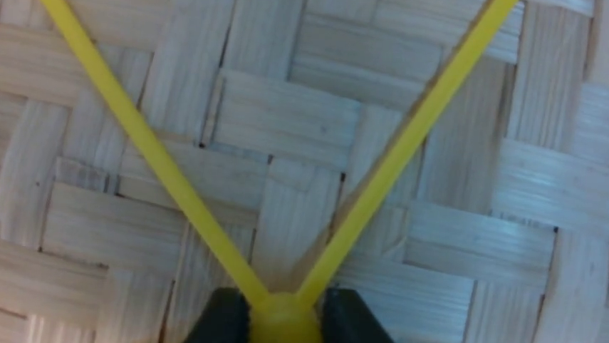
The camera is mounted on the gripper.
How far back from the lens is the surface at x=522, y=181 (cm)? 12.1 cm
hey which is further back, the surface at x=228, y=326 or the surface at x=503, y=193 the surface at x=503, y=193
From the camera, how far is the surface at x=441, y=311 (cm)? 11.6 cm
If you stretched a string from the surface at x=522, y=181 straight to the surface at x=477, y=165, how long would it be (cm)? 0.9 cm
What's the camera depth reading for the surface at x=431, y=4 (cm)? 12.3 cm
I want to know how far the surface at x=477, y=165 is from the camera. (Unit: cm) 12.1 cm
